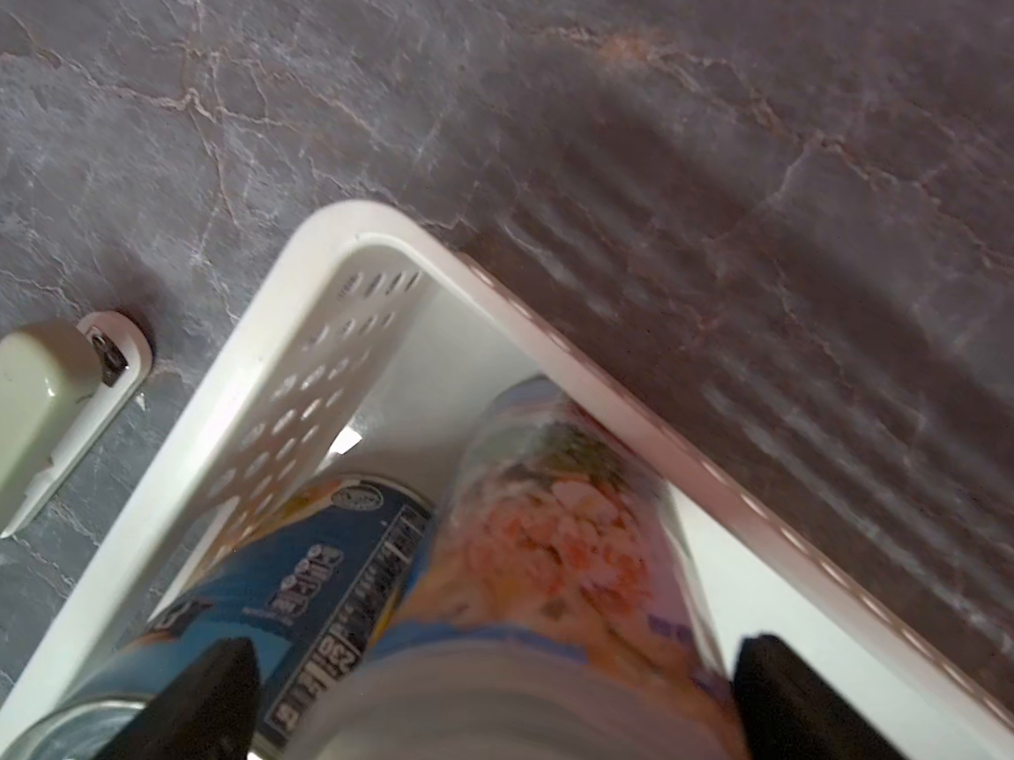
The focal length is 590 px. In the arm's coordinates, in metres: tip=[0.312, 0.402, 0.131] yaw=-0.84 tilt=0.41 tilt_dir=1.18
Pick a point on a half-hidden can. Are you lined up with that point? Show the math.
Half-hidden can: pixel (298, 584)
Spot straight below the gripper: (548, 461)
Error right in the picture ≈ -0.057 m
Error up in the picture ≈ -0.014 m
Picture right, in the arm's axes = (cos(yaw), sin(yaw)) = (cos(-0.84), sin(-0.84)) = (0.667, -0.745)
Picture up, in the arm's axes = (-sin(yaw), cos(yaw)) = (0.745, 0.667)
Move = error right · picture right + error up · picture up = -0.057 · (0.667, -0.745) + (-0.014) · (0.745, 0.667) = (-0.048, 0.033) m
Target = tip + move = (0.312, 0.402) + (-0.048, 0.033) = (0.264, 0.435) m
Length of the move = √((-0.048)² + 0.033²) = 0.058 m
Lined up (within 0.02 m)? 0.058 ≥ 0.02, so no
